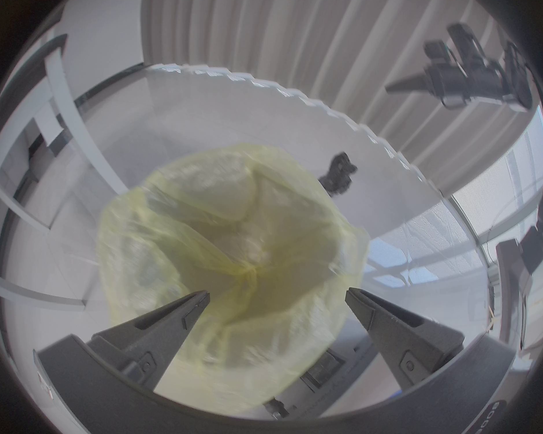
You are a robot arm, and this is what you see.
(1) Looking at this photo, what's the depth of the spot at pixel (298, 108)? In meters, please.
Solution: About 0.771 m
(2) Give the depth of the spot at pixel (366, 103) relative to the camera. In meters, please.
Solution: About 0.718 m
(3) What distance is the spot at pixel (184, 115) from the camera at? In meters, please.
Solution: About 0.531 m
(4) What's the camera's distance to the spot at pixel (381, 147)? In meters, please.
Solution: About 0.871 m
